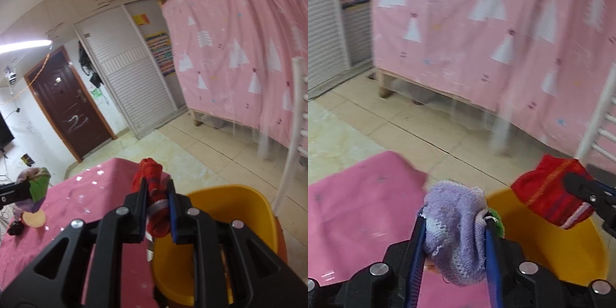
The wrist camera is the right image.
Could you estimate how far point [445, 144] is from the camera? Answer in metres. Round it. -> 1.43
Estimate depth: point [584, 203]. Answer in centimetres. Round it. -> 20
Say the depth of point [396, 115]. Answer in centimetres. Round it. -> 160
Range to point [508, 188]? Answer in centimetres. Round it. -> 40
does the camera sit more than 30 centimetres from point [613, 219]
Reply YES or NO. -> NO
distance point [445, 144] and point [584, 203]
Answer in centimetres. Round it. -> 125
